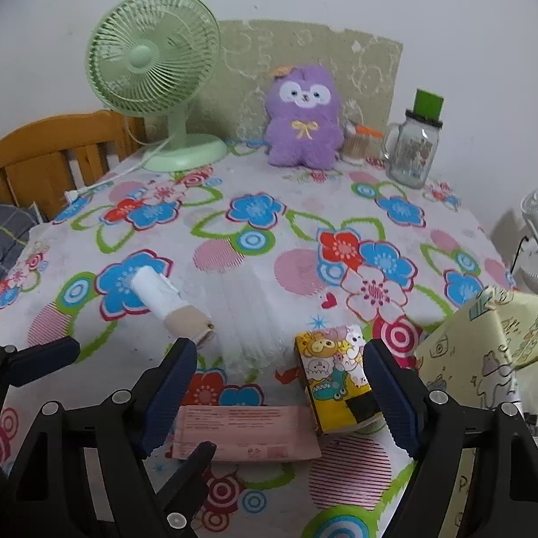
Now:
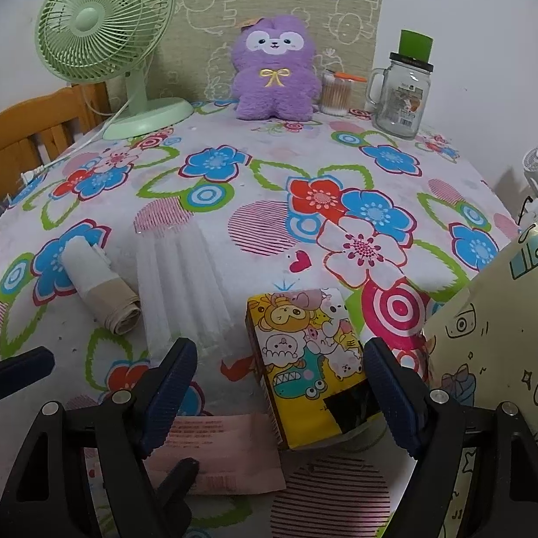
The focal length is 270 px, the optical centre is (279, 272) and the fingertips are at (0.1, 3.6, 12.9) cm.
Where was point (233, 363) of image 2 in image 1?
[284, 371]
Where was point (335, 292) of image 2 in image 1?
[356, 327]
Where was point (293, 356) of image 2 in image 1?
[326, 373]
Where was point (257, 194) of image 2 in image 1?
[294, 242]
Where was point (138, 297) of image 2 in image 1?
[211, 322]
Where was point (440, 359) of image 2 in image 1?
[425, 372]
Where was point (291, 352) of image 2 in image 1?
[324, 370]
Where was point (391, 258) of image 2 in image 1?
[395, 299]
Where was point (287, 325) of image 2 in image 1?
[322, 353]
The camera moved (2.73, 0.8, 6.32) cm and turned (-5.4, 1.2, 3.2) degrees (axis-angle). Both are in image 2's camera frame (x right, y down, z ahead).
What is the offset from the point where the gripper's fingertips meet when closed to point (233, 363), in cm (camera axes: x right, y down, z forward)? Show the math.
Same point in image 1: (284, 371)
Lens distortion: small
Corrected for the turn = (284, 371) rotated by (5.4, -1.2, -3.2) degrees = (283, 343)
Disparity in x = 283 − 233 = 50 px
Pixels from centre = 283 − 279 = 4 px
Depth = (focal length × move right − pixels from centre × move ahead) ÷ disparity = (270 × 2.73 − 4 × 6.32) ÷ 50 = (737.1 − 25.28) ÷ 50 = 711.82 ÷ 50 = 14.2 cm
Right of the camera ≈ -2.5 cm
Down from the camera ≈ 5.0 cm
Offset = (right, down, depth) − fingertips = (-2.5, 5.0, 14.2) − (0.1, 3.6, 12.9) = (-2.6, 1.4, 1.3) cm
Between the fingers? maybe
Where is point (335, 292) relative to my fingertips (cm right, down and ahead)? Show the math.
Same point in image 1: (356, 327)
Lens distortion: too large to triangulate
Depth ≈ 13.6 cm
Right of the camera = (x − centre x) × depth ÷ focal length = (335 − 279) × 13.6 ÷ 270 = 2.8 cm
Down from the camera = (y − centre y) × depth ÷ focal length = (292 − 272) × 13.6 ÷ 270 = 1.0 cm
Offset = (right, down, depth) − fingertips = (2.8, 1.0, 13.6) − (0.1, 3.6, 12.9) = (2.7, -2.6, 0.7) cm
Between the fingers? no
